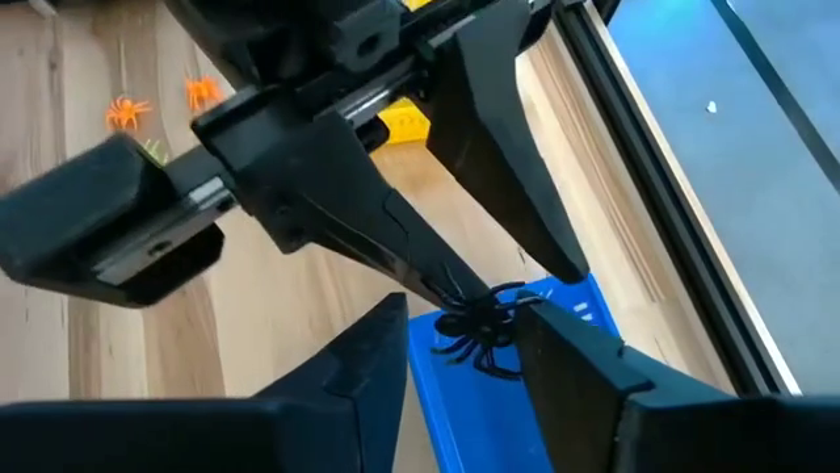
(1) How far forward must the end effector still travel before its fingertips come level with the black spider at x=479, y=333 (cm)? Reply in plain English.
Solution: Moving straight along its axis, the tool tip reaches the level of the black spider at x=479, y=333 after 0.7 cm.
